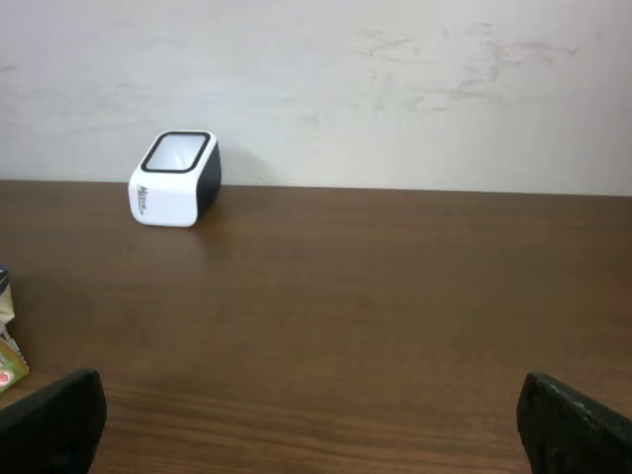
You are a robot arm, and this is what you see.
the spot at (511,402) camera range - 0.300 m
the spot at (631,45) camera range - 0.503 m
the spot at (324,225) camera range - 0.539 m
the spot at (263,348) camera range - 0.352 m
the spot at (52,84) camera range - 0.617 m
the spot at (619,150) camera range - 0.565 m
